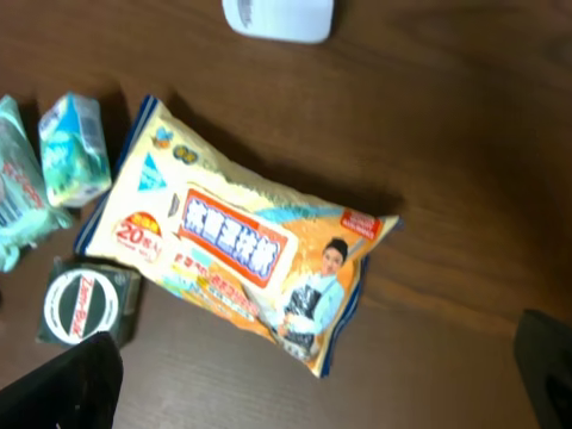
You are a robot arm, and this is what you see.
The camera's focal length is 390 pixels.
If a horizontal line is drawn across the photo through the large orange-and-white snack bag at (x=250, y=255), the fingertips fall below it.
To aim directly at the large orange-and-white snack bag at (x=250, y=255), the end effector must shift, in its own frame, down.
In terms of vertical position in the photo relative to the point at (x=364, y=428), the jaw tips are further up.
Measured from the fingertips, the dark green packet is 25.7 centimeters away.
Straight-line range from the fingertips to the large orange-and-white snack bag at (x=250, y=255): 18.1 centimeters.
